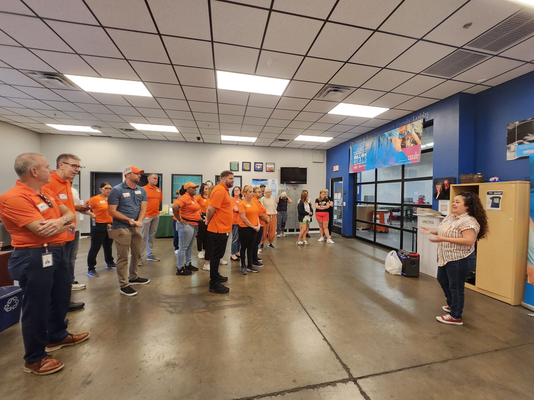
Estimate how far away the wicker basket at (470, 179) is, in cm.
334.2
